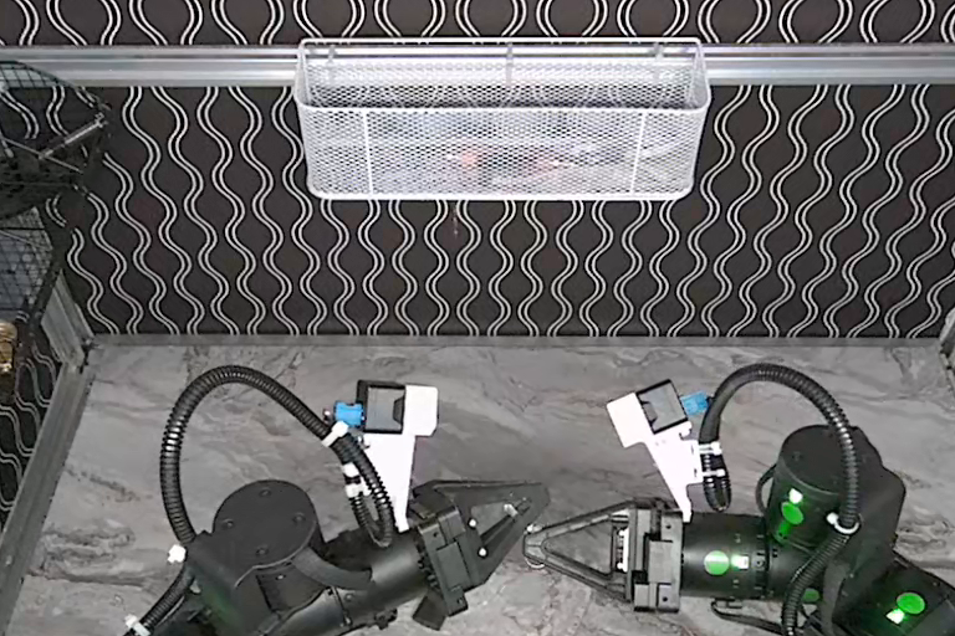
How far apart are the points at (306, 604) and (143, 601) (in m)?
0.521
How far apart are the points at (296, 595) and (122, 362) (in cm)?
80.1
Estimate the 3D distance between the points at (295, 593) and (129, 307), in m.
0.831
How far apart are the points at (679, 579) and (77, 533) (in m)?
0.741
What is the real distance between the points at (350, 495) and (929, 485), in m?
0.795
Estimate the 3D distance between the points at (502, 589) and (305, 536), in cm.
52.5
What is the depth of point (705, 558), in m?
0.587
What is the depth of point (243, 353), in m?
1.208
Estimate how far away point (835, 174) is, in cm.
107.5
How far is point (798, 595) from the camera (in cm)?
56.2
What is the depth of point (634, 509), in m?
0.598
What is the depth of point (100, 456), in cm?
111.0
